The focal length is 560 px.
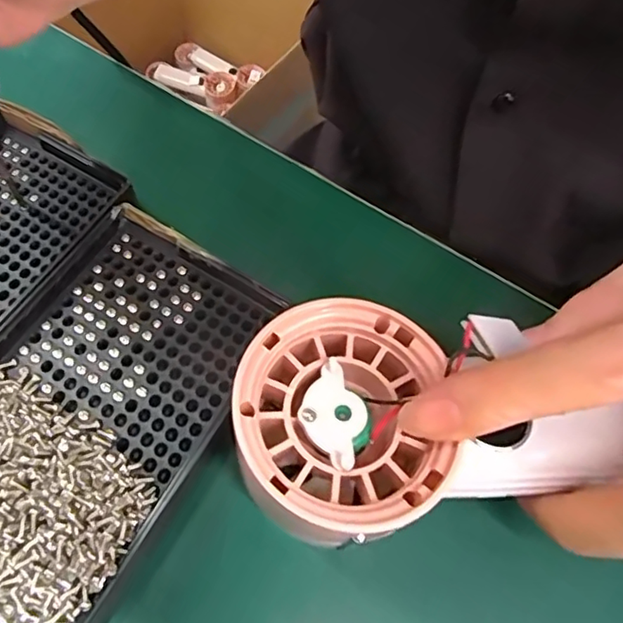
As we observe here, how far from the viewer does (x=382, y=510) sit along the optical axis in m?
0.151

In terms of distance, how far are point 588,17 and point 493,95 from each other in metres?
0.049

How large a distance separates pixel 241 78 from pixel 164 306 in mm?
976

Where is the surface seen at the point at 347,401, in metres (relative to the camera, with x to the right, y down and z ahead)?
(0.009, 0.025, 0.169)

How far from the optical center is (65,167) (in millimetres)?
237

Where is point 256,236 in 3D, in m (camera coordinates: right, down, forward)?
(-0.029, -0.038, 0.277)

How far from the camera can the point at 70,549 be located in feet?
0.546

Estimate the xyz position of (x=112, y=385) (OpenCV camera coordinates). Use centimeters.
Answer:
(-7.2, 2.6, 19.9)

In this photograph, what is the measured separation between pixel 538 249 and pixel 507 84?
8.3 cm

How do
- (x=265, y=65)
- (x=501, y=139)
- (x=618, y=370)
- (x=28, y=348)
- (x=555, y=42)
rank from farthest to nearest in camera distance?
(x=265, y=65) > (x=501, y=139) > (x=555, y=42) > (x=28, y=348) > (x=618, y=370)

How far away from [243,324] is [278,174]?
0.104 meters

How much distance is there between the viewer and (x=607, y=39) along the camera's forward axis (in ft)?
0.726

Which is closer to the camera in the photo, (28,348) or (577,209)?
(28,348)

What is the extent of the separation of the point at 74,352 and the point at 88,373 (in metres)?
0.010

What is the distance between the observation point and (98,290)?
21.4 centimetres

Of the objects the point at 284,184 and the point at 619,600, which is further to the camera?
the point at 284,184

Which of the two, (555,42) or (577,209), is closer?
(555,42)

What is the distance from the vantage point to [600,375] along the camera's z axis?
14.5 centimetres

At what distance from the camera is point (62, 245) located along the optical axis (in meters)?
0.220

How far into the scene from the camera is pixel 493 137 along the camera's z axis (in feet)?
0.877

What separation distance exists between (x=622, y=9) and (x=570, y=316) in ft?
0.381

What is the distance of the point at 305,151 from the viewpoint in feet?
1.353

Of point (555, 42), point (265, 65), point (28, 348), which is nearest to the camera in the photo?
point (28, 348)
